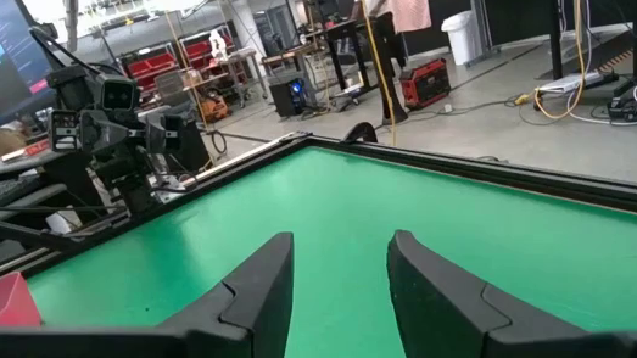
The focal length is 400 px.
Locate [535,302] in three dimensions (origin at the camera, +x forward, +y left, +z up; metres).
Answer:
(0.309, -0.167, -0.096)

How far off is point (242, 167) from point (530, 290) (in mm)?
634

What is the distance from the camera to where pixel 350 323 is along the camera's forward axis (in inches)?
13.55

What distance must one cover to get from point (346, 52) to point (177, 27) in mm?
2606

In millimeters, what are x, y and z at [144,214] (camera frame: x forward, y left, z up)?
(749, 336, -69)

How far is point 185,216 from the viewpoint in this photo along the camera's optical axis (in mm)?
711

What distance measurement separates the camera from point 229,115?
5.37 meters

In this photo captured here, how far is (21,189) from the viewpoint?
3.883 ft

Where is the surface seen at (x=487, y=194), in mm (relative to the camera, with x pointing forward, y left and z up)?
(488, -205, -19)

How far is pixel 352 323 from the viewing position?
343mm

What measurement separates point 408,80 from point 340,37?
0.88 meters

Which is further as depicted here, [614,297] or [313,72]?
[313,72]

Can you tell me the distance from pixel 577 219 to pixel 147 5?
562.5cm

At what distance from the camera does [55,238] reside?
2.312ft

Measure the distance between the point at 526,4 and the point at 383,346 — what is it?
409.9 cm

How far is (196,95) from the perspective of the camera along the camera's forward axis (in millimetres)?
5073

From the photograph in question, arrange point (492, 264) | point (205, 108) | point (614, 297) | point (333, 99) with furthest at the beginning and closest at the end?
1. point (205, 108)
2. point (333, 99)
3. point (492, 264)
4. point (614, 297)

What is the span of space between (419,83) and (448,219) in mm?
2956

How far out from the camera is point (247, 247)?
53.1cm

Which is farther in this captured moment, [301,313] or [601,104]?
[601,104]

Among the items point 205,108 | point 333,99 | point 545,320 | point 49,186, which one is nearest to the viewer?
point 545,320

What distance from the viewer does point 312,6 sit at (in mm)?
3778

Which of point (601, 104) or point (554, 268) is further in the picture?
point (601, 104)
